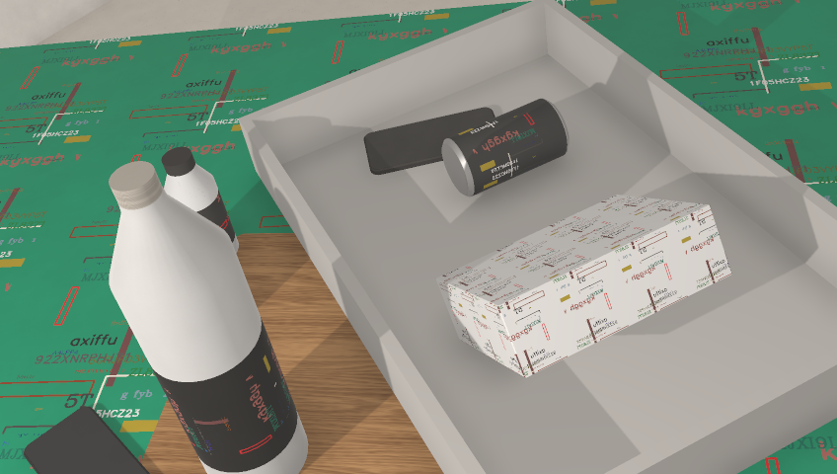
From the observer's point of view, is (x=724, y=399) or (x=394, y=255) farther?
(x=394, y=255)

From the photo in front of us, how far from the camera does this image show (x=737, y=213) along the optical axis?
95.7 cm

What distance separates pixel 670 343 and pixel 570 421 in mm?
120

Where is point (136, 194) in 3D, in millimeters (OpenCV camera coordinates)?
(-178, -27, 619)

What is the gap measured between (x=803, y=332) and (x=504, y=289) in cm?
27.6

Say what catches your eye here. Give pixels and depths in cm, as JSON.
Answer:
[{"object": "box", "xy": [583, 279], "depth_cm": 75.5}, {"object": "phone", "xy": [418, 140], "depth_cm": 110.8}]

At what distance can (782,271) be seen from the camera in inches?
35.23

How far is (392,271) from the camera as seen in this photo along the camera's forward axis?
97.2 cm

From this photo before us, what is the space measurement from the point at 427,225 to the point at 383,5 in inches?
82.21

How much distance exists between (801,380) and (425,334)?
332 millimetres

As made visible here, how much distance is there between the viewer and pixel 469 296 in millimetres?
800

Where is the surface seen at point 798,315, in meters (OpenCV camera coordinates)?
(0.332, 0.069, 0.855)

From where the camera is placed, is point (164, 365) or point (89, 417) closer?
point (164, 365)

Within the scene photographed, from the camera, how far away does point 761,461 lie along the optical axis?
0.760 metres

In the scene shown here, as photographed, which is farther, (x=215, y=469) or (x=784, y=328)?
(x=784, y=328)

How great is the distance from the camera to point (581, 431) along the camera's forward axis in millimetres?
801

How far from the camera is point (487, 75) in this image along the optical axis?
3.897 feet

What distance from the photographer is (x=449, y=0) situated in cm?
294.1
